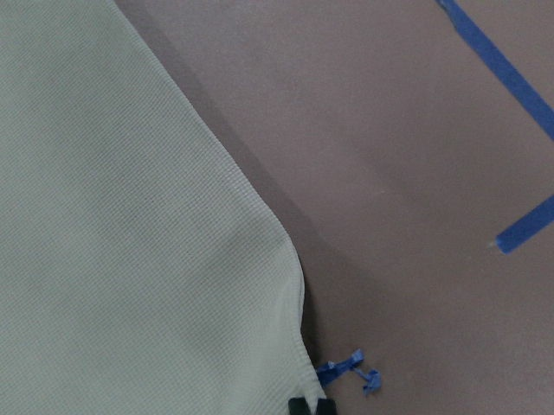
From where the picture was taken, the spot at (513, 345) is about 7.5 inches away.
The camera sees the spot at (518, 39) at a depth of 8.1 inches.
The z-distance from the camera to the spot at (183, 101) is 8.8 inches.
The straight-line distance between the spot at (135, 330) and the spot at (183, 101) is 5.0 inches.
Seen from the camera, the spot at (71, 291) lies at a depth of 8.6 inches.
